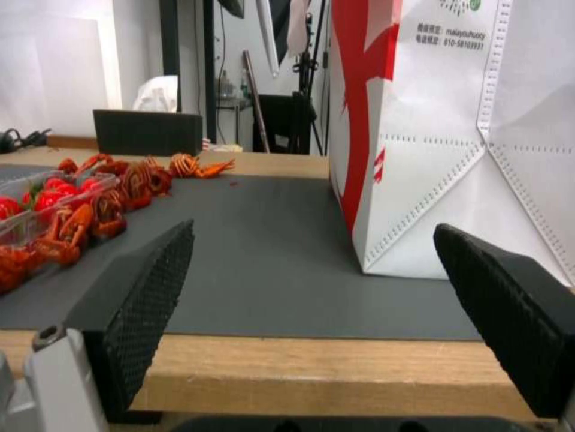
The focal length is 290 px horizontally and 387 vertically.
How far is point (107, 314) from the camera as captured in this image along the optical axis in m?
0.072

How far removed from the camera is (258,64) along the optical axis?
2663 millimetres

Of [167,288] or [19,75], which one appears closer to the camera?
[167,288]

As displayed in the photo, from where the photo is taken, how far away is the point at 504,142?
0.798 feet

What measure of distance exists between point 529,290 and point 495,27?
0.710ft

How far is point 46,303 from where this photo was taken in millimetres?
221

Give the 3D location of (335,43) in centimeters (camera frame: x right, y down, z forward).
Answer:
(5.4, -15.3, 34.2)

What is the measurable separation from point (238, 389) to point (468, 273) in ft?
0.435

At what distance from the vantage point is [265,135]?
264.6cm

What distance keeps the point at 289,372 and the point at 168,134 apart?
63.7cm

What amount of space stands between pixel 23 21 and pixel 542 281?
1.052 meters

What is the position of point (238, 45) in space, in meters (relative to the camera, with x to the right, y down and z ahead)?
(-0.462, -1.154, 2.614)

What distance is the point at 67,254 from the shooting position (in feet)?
0.827

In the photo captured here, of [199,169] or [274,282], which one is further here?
[199,169]

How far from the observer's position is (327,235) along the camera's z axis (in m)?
0.344

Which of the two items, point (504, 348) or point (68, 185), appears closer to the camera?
point (504, 348)

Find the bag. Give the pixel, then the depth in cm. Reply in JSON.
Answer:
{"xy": [455, 149], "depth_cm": 24.5}

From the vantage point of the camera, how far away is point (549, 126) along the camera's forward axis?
0.772ft
